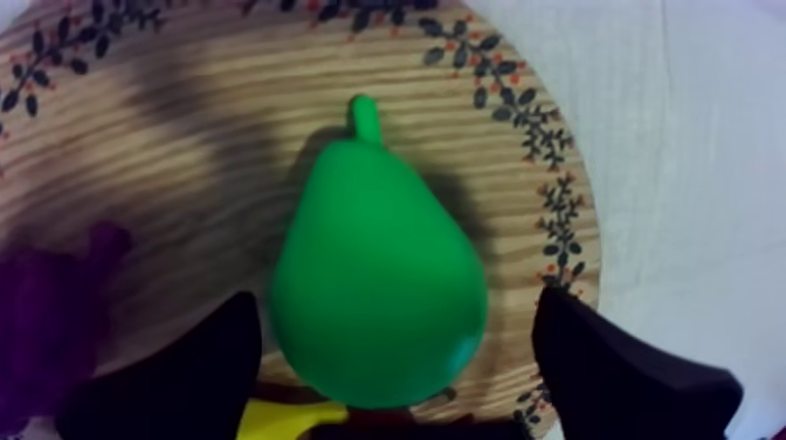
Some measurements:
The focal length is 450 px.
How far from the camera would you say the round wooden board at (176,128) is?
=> about 14.4 centimeters
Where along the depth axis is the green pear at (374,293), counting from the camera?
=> about 12.6 centimeters
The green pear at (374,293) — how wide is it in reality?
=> about 6.7 centimeters
